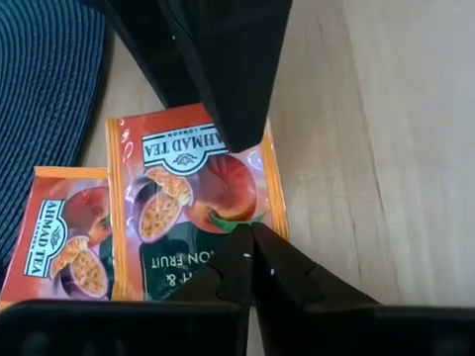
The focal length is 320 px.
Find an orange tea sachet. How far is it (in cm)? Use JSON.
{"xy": [192, 189], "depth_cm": 11.6}
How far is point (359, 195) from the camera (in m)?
0.100
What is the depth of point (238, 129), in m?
0.102
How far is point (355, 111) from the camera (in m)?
0.109
